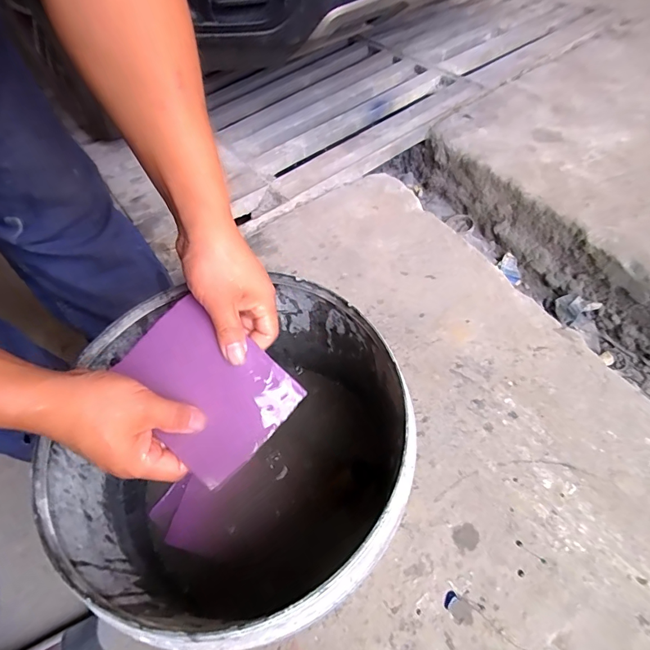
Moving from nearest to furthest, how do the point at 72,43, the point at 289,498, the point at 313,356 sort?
1. the point at 72,43
2. the point at 289,498
3. the point at 313,356

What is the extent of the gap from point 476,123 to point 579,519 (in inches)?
43.93

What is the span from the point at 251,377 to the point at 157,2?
0.288m

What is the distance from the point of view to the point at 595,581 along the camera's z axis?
56.0 centimetres

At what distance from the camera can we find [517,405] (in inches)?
28.40

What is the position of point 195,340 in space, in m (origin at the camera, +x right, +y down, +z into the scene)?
(-0.115, 0.014, 0.363)

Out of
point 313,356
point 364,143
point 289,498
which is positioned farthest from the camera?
point 364,143

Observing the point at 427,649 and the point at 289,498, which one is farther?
the point at 427,649

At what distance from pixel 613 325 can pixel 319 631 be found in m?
0.934

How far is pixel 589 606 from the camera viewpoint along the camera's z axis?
544 mm

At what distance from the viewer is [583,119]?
1172mm

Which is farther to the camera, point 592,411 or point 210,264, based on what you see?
point 592,411

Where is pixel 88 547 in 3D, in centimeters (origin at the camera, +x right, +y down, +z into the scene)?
(-19.0, 17.9, 32.8)

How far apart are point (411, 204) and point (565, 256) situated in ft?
1.366

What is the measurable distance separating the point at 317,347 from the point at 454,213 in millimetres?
993

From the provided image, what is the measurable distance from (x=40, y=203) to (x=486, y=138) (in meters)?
1.158

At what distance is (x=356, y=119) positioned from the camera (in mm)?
1376

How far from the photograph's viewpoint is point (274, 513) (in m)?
0.463

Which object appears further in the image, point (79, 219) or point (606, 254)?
point (606, 254)

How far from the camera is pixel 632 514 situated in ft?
1.978

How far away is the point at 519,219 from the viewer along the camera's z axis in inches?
44.10

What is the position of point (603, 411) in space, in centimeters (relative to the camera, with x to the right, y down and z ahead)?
(48.2, 15.1, 70.8)

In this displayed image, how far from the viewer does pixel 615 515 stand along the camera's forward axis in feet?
1.985
